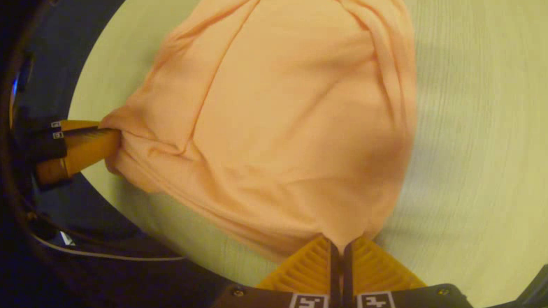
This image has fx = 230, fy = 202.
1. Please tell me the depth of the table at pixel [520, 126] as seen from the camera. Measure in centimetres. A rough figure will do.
Depth: 9 centimetres.
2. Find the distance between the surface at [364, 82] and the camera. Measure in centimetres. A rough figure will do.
The camera is 14 centimetres from the surface at [364, 82].
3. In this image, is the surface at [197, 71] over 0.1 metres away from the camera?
Yes.
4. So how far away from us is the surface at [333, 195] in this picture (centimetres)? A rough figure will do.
Close to 14 centimetres.
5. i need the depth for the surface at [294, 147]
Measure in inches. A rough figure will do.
It's 6 inches away.
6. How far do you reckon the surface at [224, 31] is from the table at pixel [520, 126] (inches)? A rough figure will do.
approx 11 inches
